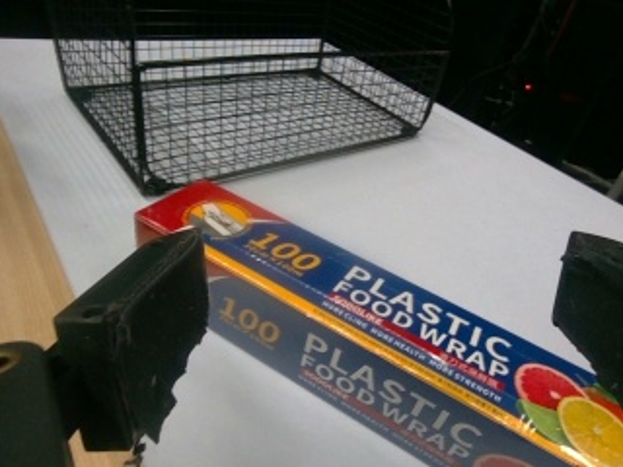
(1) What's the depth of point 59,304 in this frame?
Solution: Approximately 25.8 centimeters.
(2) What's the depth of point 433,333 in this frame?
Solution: Approximately 18.8 centimeters.
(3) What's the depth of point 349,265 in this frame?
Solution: Approximately 21.7 centimeters.
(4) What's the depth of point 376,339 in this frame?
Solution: Approximately 18.1 centimeters.
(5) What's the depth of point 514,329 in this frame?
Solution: Approximately 27.1 centimeters.
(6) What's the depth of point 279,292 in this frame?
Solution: Approximately 19.5 centimeters.
